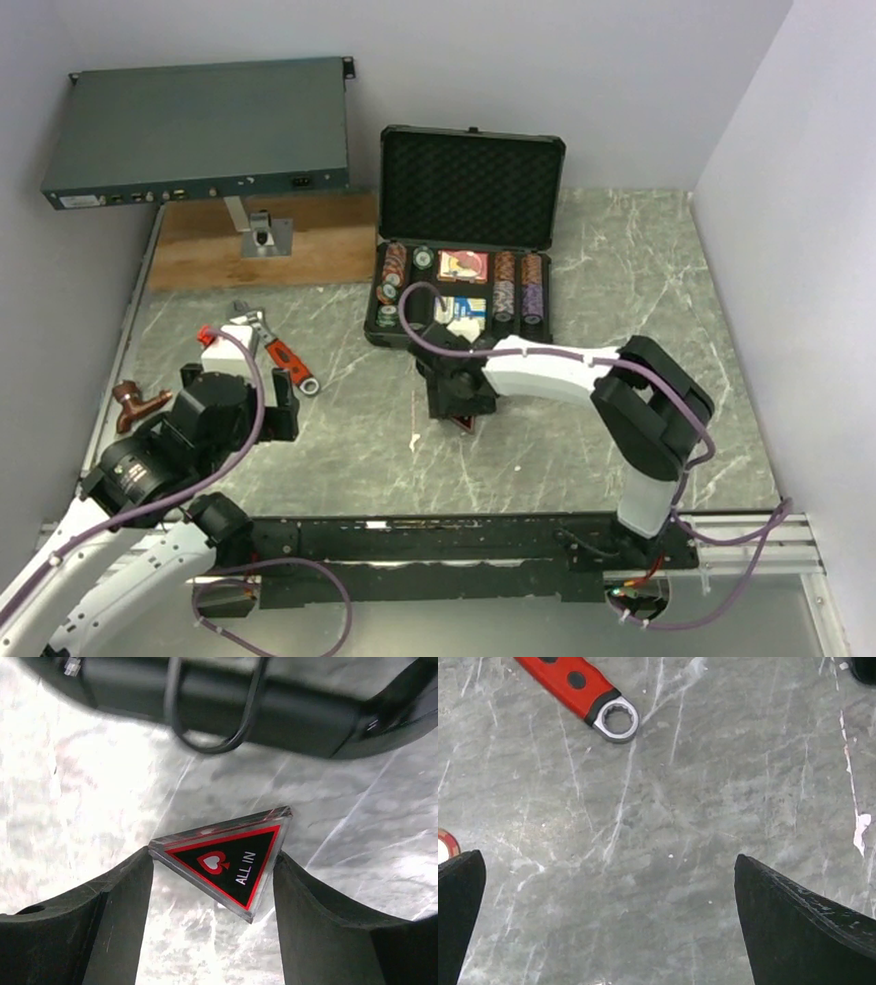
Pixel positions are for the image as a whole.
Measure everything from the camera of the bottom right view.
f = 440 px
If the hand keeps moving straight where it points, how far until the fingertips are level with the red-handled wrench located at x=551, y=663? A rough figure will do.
About 8 inches

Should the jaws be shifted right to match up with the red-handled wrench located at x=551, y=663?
No

